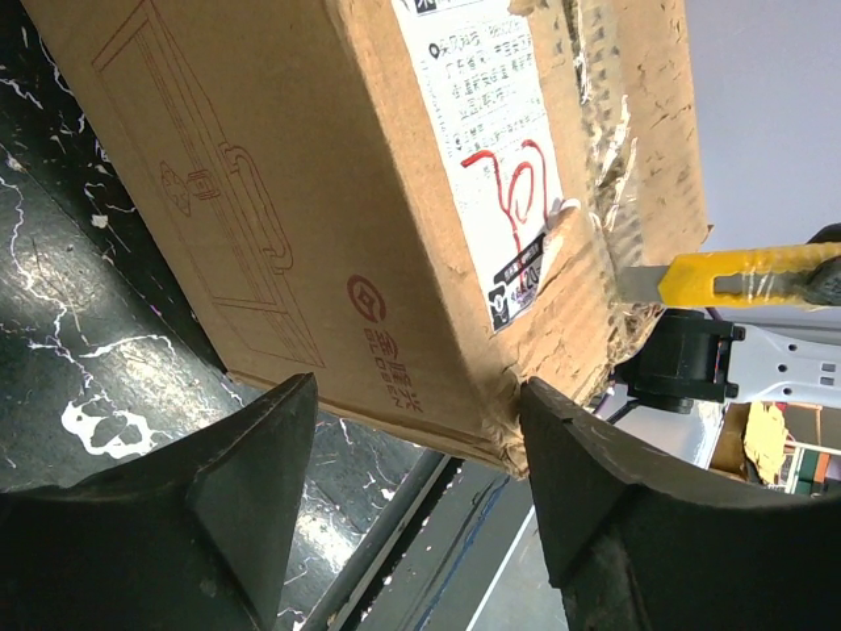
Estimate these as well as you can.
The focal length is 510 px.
Query: Relative to the gripper's fingertips, what are the x, y and z of the label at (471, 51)? Camera axes x right, y down, z forward; units cm.
Result: (1.4, -8.4, -2.7)
